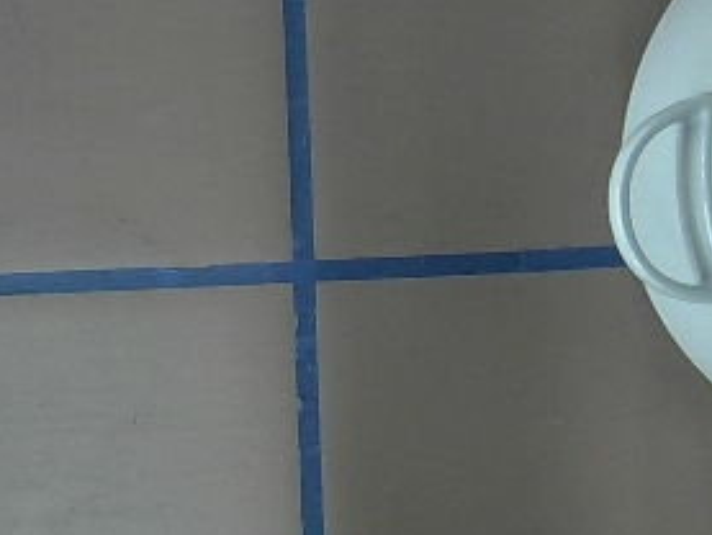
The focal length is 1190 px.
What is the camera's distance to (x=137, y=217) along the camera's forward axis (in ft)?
1.726

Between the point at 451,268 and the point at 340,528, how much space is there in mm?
128

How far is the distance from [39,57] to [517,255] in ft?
0.757

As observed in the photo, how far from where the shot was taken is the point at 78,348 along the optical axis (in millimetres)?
526

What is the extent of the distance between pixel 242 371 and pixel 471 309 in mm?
106

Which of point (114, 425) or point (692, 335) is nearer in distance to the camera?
point (692, 335)

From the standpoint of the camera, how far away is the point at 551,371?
0.544m

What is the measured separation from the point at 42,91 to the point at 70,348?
115mm

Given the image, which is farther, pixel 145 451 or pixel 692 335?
pixel 145 451

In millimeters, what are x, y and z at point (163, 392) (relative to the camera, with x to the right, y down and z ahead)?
(-87, 56, 530)

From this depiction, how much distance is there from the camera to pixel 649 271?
16.75 inches

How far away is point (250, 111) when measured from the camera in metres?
0.529

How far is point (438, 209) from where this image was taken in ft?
1.764

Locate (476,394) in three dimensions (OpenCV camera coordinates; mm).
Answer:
(54, 58, 542)

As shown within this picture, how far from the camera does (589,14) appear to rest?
1.772ft

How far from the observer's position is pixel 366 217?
0.535 meters
